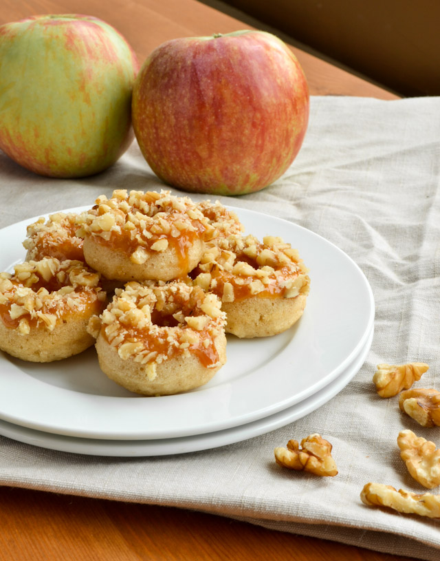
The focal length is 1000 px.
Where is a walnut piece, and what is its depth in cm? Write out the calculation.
Pixel: (308, 456)
Edges: (274, 451), (334, 460)
Span in pixels = √((334 − 274)² + (460 − 451)²) = 61 px
Physical span ≈ 2.3 cm
Depth = focal length × physical span ÷ span in pixels = 1000 × 2.3 ÷ 61 = 37.7 cm
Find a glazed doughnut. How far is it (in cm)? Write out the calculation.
Pixel: (160, 338)
Edges: (97, 342), (225, 335)
Span in pixels = √((225 − 97)² + (342 − 335)²) = 128 px
Physical span ≈ 5.0 cm
Depth = focal length × physical span ÷ span in pixels = 1000 × 5.0 ÷ 128 = 39.1 cm
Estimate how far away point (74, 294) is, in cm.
41.1
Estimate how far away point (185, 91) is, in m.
0.560
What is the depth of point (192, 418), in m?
0.374
